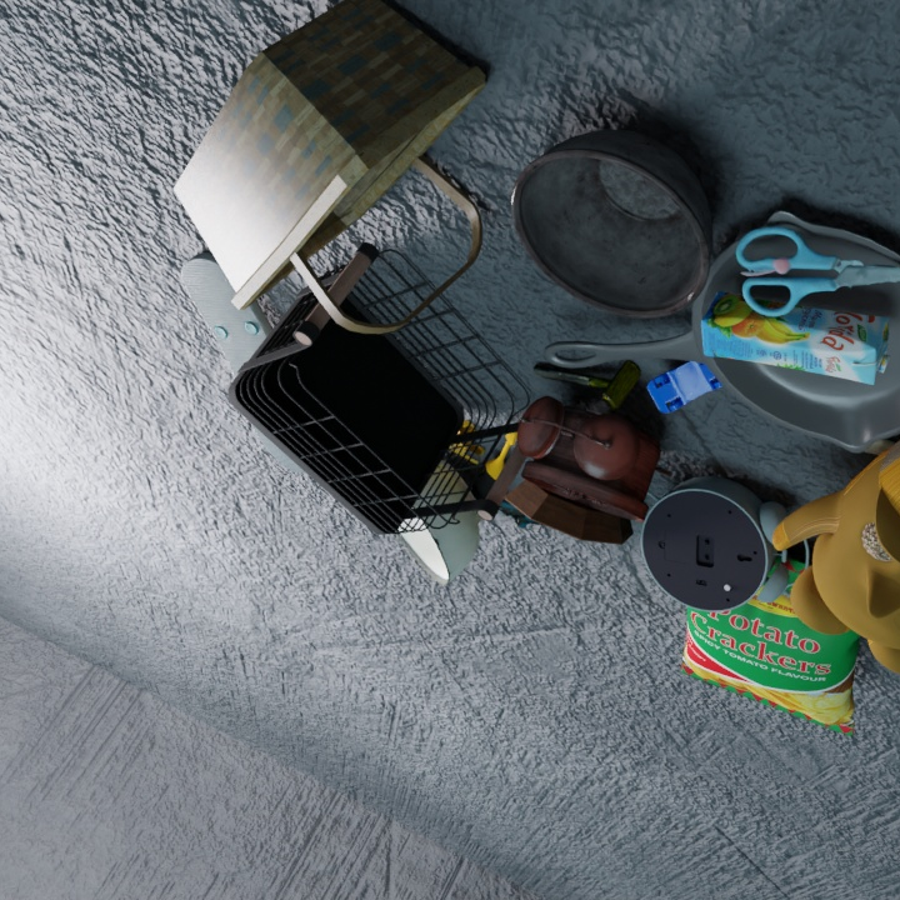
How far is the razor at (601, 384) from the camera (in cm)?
100.5
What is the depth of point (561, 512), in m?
1.111
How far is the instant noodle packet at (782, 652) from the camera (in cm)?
115.4
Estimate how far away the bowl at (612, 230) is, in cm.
79.1
